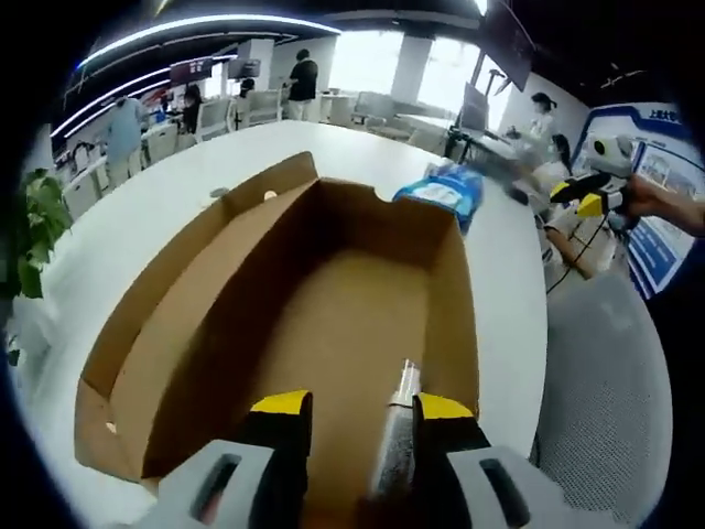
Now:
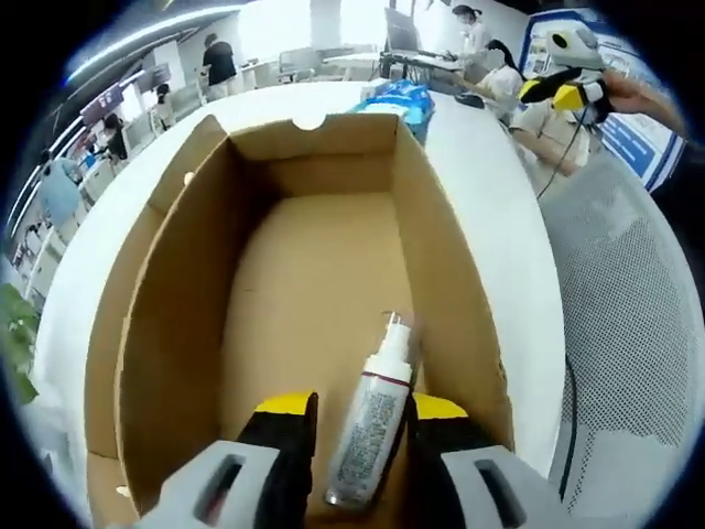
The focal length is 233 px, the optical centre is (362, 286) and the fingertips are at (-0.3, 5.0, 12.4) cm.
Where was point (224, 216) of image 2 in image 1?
[295, 244]
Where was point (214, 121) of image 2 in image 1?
[310, 160]
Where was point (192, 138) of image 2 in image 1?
[285, 163]
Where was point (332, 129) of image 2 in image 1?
[400, 207]
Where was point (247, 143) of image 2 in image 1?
[329, 190]
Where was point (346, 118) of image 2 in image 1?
[414, 202]
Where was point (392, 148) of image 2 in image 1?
[441, 237]
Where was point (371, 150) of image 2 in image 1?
[425, 232]
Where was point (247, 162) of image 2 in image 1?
[322, 203]
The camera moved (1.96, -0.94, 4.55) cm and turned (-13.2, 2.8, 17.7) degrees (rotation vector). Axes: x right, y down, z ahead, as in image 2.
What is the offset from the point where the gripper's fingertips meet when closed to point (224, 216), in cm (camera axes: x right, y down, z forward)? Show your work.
Match in image 1: (295, 244)
Lens distortion: too large to triangulate
Estimated depth ≈ 16.0 cm
Right of the camera ≈ -11.4 cm
Down from the camera ≈ -5.8 cm
Offset = (right, down, depth) - fingertips = (-11.4, -5.8, 16.0) - (-0.3, 5.0, 12.4) = (-11.1, -10.8, 3.6) cm
Is that point where the fingertips would close? no
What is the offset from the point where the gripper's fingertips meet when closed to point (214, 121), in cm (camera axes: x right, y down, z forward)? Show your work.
Match in image 1: (310, 160)
Lens distortion: too large to triangulate
Estimated depth ≈ 13.7 cm
Right of the camera ≈ -13.4 cm
Down from the camera ≈ -14.9 cm
Offset = (right, down, depth) - fingertips = (-13.4, -14.9, 13.7) - (-0.3, 5.0, 12.4) = (-13.1, -19.9, 1.3) cm
Is that point where the fingertips would close? no
